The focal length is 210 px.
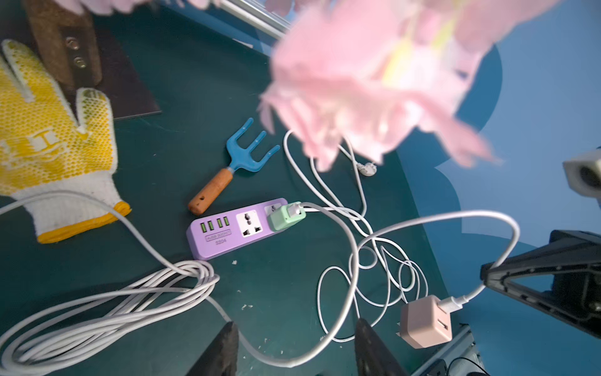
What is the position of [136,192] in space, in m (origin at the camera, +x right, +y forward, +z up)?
(-0.201, 0.263, 0.014)

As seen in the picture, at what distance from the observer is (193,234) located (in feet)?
0.841

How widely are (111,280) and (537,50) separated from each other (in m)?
0.927

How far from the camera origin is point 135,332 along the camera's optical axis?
22.3 cm

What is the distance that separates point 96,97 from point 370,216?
1.714ft

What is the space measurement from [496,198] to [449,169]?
0.134m

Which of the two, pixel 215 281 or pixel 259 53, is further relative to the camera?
pixel 259 53

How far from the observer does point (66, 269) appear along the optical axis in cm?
21.0

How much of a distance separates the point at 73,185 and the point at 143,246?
3.72 inches

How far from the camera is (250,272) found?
311 millimetres

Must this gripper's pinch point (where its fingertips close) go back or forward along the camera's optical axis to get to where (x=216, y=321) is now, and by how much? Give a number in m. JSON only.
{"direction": "forward", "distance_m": 0.172}

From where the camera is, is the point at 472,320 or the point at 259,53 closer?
the point at 259,53

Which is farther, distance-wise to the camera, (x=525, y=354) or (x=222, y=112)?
(x=525, y=354)

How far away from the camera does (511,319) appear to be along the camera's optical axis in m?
0.538

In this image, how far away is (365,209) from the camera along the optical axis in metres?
0.502

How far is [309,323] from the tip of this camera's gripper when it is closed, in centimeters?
27.4

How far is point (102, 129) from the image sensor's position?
0.257 meters

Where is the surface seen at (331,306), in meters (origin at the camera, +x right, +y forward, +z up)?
(0.061, 0.370, -0.168)

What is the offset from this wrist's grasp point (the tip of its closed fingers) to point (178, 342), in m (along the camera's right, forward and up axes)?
(-0.135, 0.144, -0.097)

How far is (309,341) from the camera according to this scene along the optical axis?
1.076 ft

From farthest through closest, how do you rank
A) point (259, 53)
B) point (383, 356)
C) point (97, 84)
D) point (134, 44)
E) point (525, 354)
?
point (525, 354), point (259, 53), point (134, 44), point (97, 84), point (383, 356)

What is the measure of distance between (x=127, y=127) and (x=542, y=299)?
1.572 feet

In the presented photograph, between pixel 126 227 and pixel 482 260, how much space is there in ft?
2.600

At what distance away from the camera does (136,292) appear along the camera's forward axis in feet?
0.737

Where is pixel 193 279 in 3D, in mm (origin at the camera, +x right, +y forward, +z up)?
(-131, 268, -89)

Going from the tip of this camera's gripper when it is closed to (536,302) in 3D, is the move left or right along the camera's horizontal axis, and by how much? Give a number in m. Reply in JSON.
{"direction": "right", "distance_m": 0.206}

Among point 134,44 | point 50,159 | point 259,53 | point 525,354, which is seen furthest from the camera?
point 525,354
